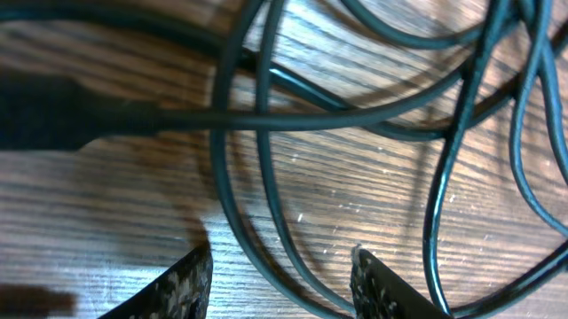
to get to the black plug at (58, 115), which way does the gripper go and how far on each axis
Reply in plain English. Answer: Relative to the gripper's fingertips, the black plug at (58, 115) is positioned 5.4 cm left, 5.1 cm up and 0.4 cm back.
